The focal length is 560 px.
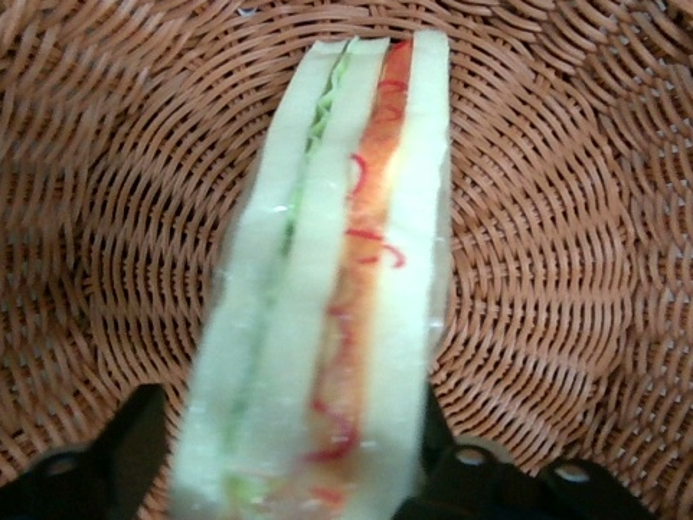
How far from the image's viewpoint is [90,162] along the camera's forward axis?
0.205 meters

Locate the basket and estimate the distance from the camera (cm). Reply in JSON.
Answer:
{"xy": [587, 169], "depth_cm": 20.4}

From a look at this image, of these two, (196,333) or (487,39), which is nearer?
(487,39)

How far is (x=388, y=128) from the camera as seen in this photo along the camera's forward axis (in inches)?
6.28

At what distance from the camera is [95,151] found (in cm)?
20.4

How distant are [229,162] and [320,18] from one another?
0.061m

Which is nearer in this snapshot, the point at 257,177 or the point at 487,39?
the point at 257,177

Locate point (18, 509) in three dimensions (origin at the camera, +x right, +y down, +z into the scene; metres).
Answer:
(-0.059, 0.045, 0.103)

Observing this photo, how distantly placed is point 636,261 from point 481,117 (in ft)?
0.268

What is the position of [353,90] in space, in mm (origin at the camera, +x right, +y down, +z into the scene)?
(2, -53, 171)

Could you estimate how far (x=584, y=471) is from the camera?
10.8cm

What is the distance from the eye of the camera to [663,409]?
0.207 metres

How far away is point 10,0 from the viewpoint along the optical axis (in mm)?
157

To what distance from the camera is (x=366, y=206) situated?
0.148 m

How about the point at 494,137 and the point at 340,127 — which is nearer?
the point at 340,127

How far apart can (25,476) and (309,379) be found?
59mm

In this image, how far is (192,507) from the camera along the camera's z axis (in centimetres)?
13.6

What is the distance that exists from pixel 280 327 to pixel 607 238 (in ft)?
0.452

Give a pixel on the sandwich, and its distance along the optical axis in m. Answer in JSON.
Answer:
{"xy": [326, 314], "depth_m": 0.138}
